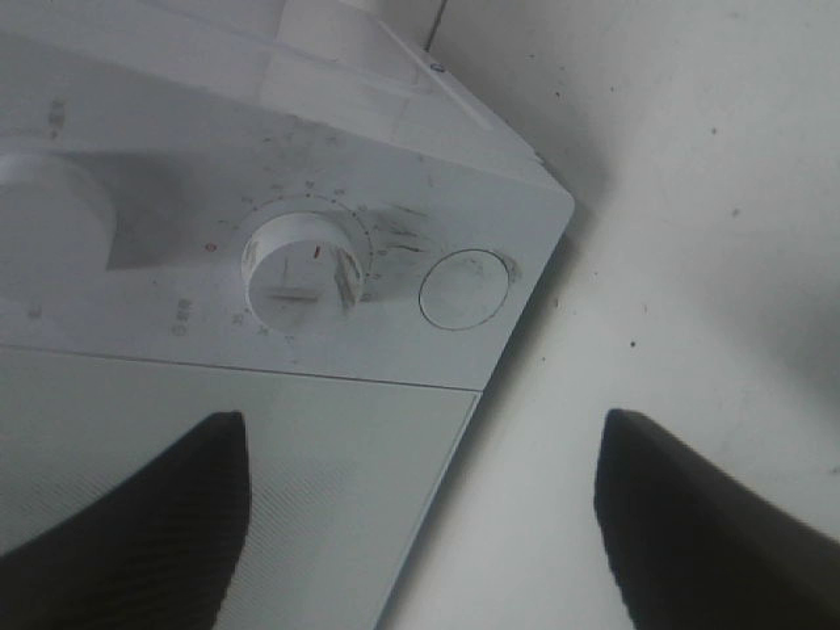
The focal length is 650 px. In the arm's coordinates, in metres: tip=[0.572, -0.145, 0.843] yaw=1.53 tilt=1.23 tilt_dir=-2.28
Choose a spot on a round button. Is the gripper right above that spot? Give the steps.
Round button: at (465, 288)
Where the gripper would land: (807, 461)
Offset right in the picture ≈ -0.094 m
Offset up in the picture ≈ 0.062 m
Picture right, in the arm's axes = (cos(yaw), sin(yaw)) = (cos(1.53), sin(1.53)) = (0.041, 0.999)
Picture up, in the arm's axes = (-sin(yaw), cos(yaw)) = (-0.999, 0.041)
Move = offset right × picture right + offset up × picture up = -0.094 × (0.041, 0.999) + 0.062 × (-0.999, 0.041) = (-0.066, -0.091) m
Target = tip + move = (0.572, -0.145) + (-0.066, -0.091) = (0.506, -0.236) m
Length of the move = √((-0.066)² + (-0.091)²) = 0.112 m
Lined up (within 0.02 m)? 0.112 ≥ 0.02, so no
